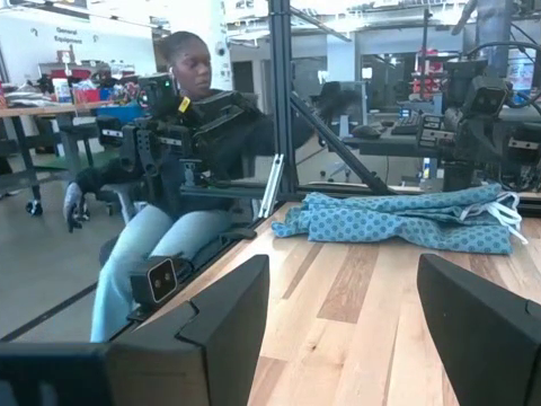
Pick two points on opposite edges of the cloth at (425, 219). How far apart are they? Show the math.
Actual size ≈ 39.3 cm
Opposite edges: (285, 219), (520, 219)
Size in pixels = 520 - 285 = 235 px
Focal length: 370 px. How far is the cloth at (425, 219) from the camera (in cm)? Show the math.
Depth = focal length × actual size / size in pixels = 370 × 39.3 / 235 = 61.9 cm
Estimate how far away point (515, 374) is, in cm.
6.3
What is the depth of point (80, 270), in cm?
233.9
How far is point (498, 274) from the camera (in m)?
0.49
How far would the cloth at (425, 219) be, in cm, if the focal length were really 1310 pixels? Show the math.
Depth = focal length × actual size / size in pixels = 1310 × 39.3 / 235 = 219.1 cm
